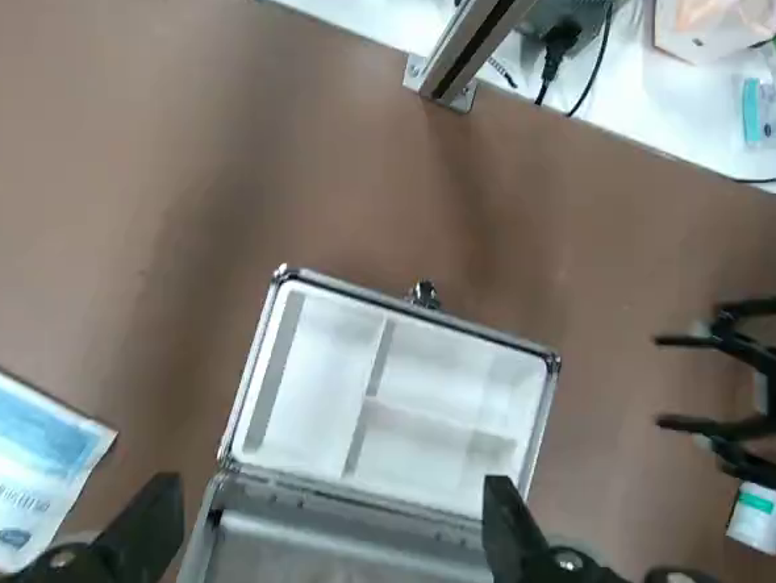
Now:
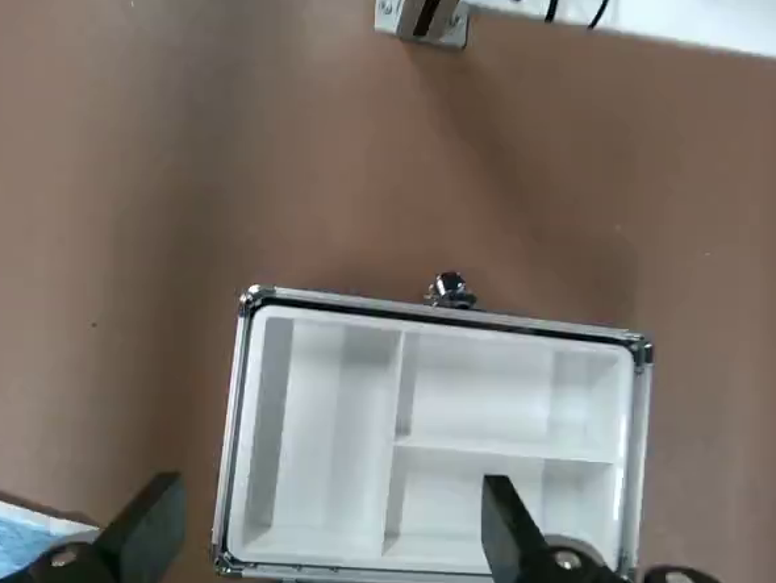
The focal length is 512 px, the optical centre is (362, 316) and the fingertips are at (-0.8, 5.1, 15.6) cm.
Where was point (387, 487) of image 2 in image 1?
[353, 431]
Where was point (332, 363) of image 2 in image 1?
[328, 332]
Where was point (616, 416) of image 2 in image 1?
[528, 411]
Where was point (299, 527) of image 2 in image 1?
[284, 447]
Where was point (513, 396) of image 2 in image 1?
[457, 382]
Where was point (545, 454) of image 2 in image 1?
[473, 428]
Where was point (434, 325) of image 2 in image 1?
[409, 318]
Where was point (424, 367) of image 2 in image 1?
[395, 347]
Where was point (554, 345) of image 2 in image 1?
[493, 349]
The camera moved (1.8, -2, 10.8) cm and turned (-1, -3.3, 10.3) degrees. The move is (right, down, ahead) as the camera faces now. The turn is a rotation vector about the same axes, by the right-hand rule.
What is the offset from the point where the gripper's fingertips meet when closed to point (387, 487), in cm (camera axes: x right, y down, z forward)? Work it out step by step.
Match in image 1: (353, 431)
Lens distortion: small
With the camera's turn undone = (353, 431) rotated by (1, 3.3, -10.3) degrees = (402, 419)
Disparity in y = 419 - 487 = -68 px
Pixels from centre = 419 - 316 = 103 px
Depth = (focal length × move down - pixels from centre × move ahead) / disparity = (512 × (-2) - 103 × 10.8) / (-68) = (-1024 - 1112.4) / (-68) = -2136.4 / (-68) = 31.4 cm
Right of the camera = (x - centre x) × depth / focal length = (387 - 362) × 31.4 / 512 = 1.5 cm
Down from the camera = (y - centre y) × depth / focal length = (487 - 316) × 31.4 / 512 = 10.5 cm
From the fingertips = (right, down, depth) - fingertips = (1.5, 10.5, 31.4) - (-0.8, 5.1, 15.6) = (2.3, 5.4, 15.8) cm
Between the fingers? no
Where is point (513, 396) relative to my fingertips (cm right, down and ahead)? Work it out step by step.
Match in image 1: (457, 382)
Lens distortion: small
With the camera's turn undone = (457, 382) rotated by (1, 3.3, -10.3) degrees = (497, 353)
Disparity in y = 353 - 396 = -43 px
Pixels from centre = 353 - 316 = 37 px
Depth = (focal length × move down - pixels from centre × move ahead) / disparity = (512 × (-2) - 37 × 10.8) / (-43) = (-1024 - 399.6) / (-43) = -1423.6 / (-43) = 33.1 cm
Right of the camera = (x - centre x) × depth / focal length = (513 - 362) × 33.1 / 512 = 9.8 cm
Down from the camera = (y - centre y) × depth / focal length = (396 - 316) × 33.1 / 512 = 5.2 cm
From the fingertips = (right, down, depth) - fingertips = (9.8, 5.2, 33.1) - (-0.8, 5.1, 15.6) = (10.6, 0.1, 17.5) cm
Between the fingers? no
